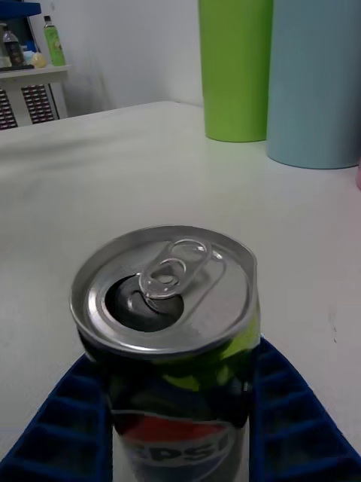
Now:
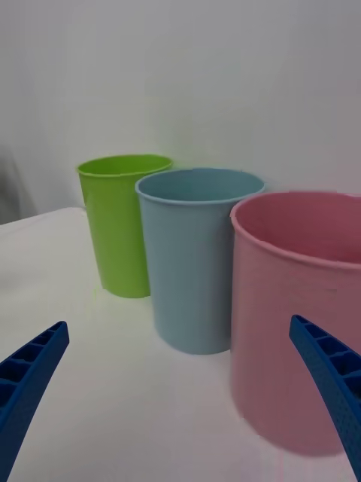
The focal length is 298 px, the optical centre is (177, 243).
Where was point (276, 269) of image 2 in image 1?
out of view
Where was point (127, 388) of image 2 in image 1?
[249, 184]
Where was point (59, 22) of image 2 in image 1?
out of view
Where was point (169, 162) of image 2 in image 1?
out of view
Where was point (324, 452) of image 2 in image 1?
out of view
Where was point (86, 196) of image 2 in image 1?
[207, 22]
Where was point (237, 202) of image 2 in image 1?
out of view
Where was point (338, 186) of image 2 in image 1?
out of view
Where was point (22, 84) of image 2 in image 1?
out of view
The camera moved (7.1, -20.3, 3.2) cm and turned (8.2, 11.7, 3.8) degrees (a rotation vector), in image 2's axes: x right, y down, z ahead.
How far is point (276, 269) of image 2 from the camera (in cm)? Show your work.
In image 1: out of view, so can't triangulate
Depth ≈ 21.5 cm
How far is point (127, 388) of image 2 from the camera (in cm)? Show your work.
In image 1: (249, 184)
Lens distortion: small
Corrected for the turn = (249, 184) rotated by (-8.2, -11.7, -3.8) degrees = (184, 226)
Disparity in y = 226 - 388 = -162 px
Pixels from centre = 226 - 243 = -17 px
Depth = (focal length * move down - pixels from centre * move ahead) / disparity = (298 * (-20.3) - (-17) * 3.2) / (-162) = (-6049.4 - (-54.4)) / (-162) = -5995 / (-162) = 37.0 cm
